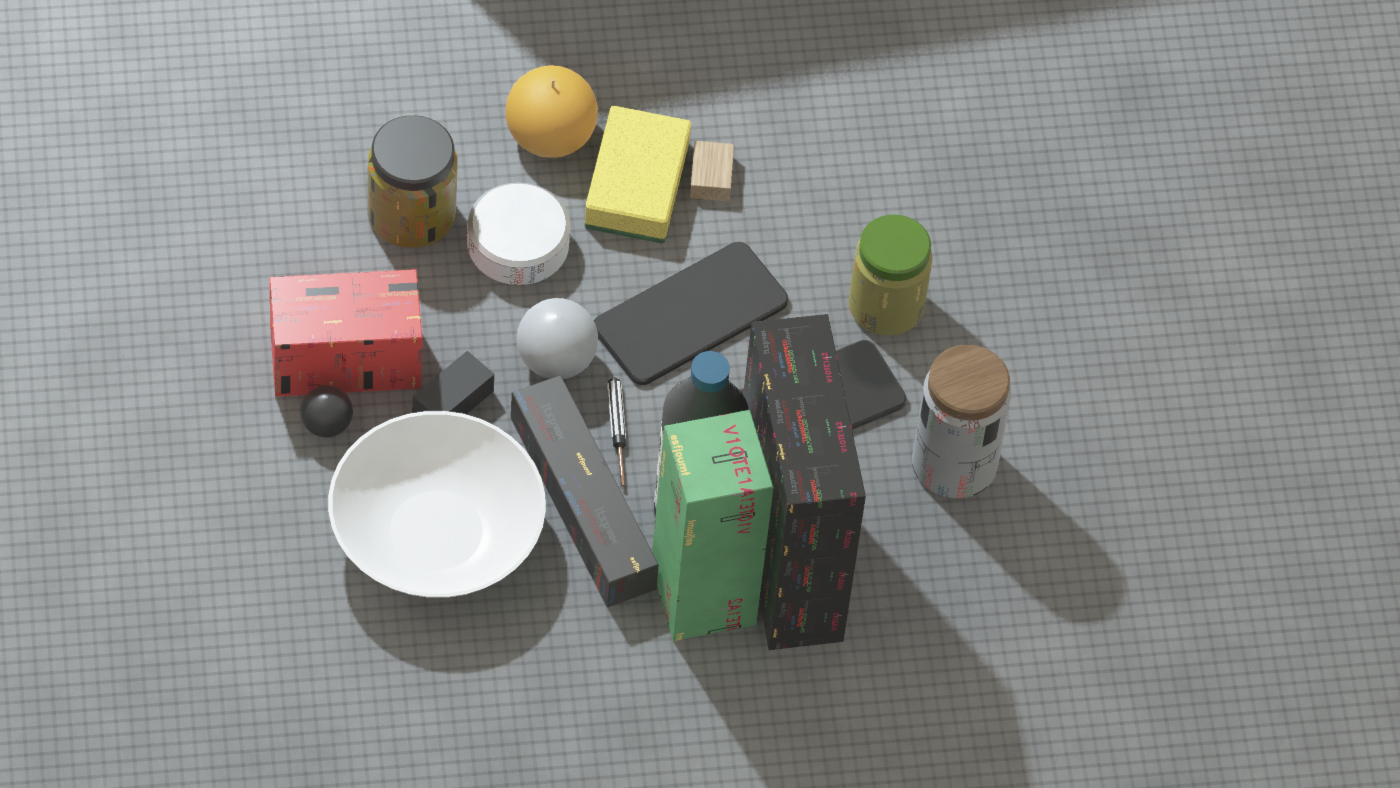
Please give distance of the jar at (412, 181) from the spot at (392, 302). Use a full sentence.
A straight line from the jar at (412, 181) to the spot at (392, 302) would be 0.11 m long.
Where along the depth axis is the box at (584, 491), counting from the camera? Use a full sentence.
The range from the camera to the box at (584, 491) is 4.56 m.
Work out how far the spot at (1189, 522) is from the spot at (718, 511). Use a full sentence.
The distance separating the spot at (1189, 522) and the spot at (718, 511) is roughly 0.46 m.
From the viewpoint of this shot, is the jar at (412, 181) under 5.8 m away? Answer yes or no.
Yes
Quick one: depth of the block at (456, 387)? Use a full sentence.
Measured from the camera, the block at (456, 387) is 4.62 m away.
